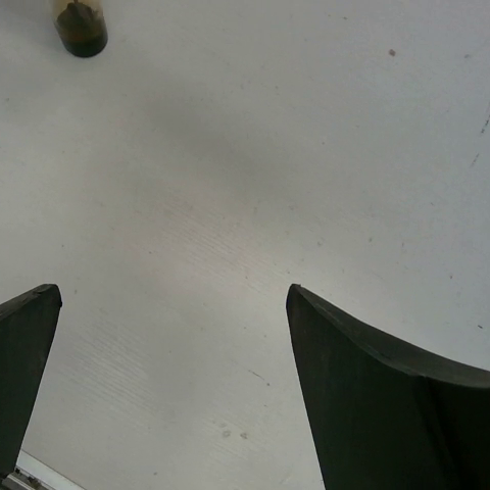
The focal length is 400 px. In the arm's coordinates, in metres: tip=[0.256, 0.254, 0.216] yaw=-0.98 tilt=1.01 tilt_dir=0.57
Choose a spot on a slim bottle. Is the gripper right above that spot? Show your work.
Slim bottle: at (79, 19)
Spot straight below the gripper: (172, 297)
Gap right in the image ≈ -0.078 m
Gap up in the image ≈ 0.219 m
Image right, in the arm's axes = (cos(yaw), sin(yaw)) = (cos(-0.98), sin(-0.98)) = (0.557, -0.830)
Image up, in the arm's axes = (-sin(yaw), cos(yaw)) = (0.830, 0.557)
Move = gap right × image right + gap up × image up = -0.078 × (0.557, -0.830) + 0.219 × (0.830, 0.557) = (0.138, 0.187) m
New position = tip + move = (0.256, 0.254) + (0.138, 0.187) = (0.394, 0.441) m
Distance to move = √(0.138² + 0.187²) = 0.232 m
Lined up (within 0.02 m)? 0.232 ≥ 0.02, so no
